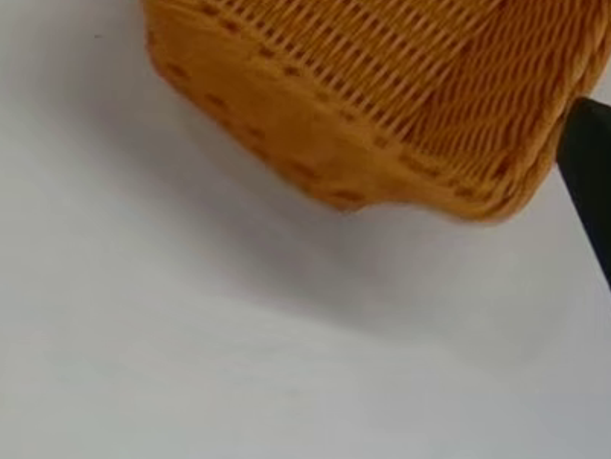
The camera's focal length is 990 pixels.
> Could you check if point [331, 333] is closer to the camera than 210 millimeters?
no
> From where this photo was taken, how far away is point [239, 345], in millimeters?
403 millimeters
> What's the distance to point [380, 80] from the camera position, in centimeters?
47.6 centimeters
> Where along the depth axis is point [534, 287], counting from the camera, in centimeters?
47.5 centimeters
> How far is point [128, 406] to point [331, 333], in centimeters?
9.4 centimeters
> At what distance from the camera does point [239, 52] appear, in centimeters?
35.5 centimeters
